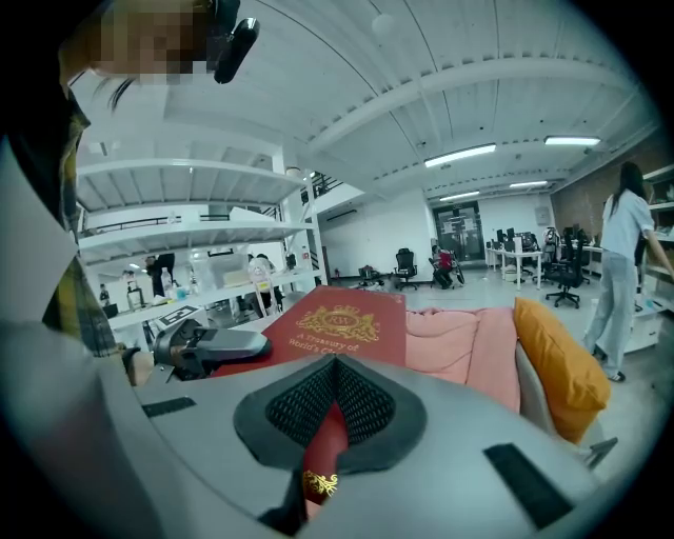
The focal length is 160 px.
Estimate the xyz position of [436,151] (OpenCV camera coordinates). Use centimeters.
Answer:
(190.5, -232.3, 229.3)

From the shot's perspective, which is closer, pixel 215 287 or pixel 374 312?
pixel 374 312

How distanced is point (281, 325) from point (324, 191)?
16.436 ft

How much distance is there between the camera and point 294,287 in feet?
5.738

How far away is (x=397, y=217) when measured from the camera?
169.94 inches

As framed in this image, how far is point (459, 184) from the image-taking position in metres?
3.761

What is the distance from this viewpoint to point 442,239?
16.438 feet

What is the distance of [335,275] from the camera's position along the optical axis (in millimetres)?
5767

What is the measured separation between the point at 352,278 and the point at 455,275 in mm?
3127

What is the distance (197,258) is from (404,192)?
4.856 metres

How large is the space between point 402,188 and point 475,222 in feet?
9.869

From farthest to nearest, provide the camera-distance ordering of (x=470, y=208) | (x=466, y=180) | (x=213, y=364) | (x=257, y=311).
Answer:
(x=470, y=208) > (x=466, y=180) > (x=257, y=311) > (x=213, y=364)

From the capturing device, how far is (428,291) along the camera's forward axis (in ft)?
11.809

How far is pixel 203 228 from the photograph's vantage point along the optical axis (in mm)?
751

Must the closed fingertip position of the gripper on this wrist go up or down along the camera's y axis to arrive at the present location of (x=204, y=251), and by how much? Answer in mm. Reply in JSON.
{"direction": "up", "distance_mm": 195}

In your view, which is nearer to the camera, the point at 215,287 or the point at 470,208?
the point at 215,287

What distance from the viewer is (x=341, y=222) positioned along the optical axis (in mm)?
5377

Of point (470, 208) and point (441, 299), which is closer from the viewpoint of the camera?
point (441, 299)

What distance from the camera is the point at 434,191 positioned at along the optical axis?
424.5 cm

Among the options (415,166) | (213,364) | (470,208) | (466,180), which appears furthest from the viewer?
(470,208)

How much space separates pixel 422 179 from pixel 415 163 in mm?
944

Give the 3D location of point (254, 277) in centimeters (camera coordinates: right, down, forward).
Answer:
(-55.9, 3.2, 100.9)

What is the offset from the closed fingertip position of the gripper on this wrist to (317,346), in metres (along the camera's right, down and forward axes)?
(-0.013, 0.027, 0.054)

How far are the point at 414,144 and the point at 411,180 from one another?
5.110 ft

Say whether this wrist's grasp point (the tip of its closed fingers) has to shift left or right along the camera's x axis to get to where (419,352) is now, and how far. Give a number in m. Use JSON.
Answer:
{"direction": "right", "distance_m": 0.310}

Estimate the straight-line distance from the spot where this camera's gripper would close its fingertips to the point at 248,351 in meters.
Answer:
0.086

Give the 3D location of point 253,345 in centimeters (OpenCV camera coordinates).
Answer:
(-8.2, 7.2, 13.8)
